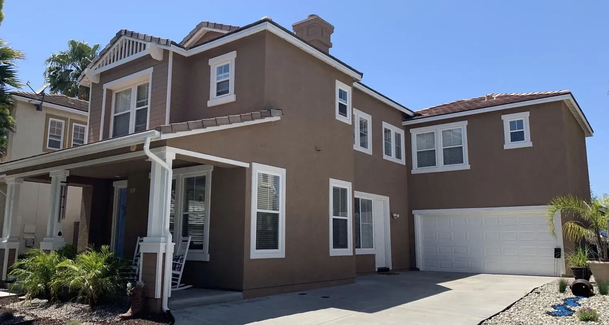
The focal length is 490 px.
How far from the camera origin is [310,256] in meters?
11.1

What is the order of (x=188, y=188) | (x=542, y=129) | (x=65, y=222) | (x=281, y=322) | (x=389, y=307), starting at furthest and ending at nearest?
(x=65, y=222) → (x=542, y=129) → (x=188, y=188) → (x=389, y=307) → (x=281, y=322)

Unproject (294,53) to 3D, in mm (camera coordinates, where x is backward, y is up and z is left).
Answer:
(-11570, 2577, 245)

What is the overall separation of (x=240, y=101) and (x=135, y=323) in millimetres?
5321

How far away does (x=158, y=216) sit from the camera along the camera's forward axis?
812 centimetres

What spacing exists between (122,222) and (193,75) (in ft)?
14.8

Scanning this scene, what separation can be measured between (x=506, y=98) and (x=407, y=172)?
403 cm

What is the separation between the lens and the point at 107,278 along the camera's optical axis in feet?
26.6

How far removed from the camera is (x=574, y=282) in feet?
31.2

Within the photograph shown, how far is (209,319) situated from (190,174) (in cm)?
400

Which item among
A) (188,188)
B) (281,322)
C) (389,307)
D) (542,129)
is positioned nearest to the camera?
(281,322)

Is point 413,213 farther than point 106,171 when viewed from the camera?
Yes

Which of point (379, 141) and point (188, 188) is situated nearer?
point (188, 188)

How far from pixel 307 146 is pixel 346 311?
4.45 metres

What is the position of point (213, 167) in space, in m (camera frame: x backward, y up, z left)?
(-10.23, -0.11, 1.90)

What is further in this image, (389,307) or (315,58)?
(315,58)

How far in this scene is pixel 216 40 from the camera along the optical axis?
11.3 metres

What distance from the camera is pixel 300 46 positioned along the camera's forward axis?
38.1 feet

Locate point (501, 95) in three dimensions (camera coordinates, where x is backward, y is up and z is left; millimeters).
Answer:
(-17078, 2330, -6877)

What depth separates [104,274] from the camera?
8.19 meters

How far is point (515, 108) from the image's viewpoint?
1530cm

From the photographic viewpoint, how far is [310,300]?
9.41 meters

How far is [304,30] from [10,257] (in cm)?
969
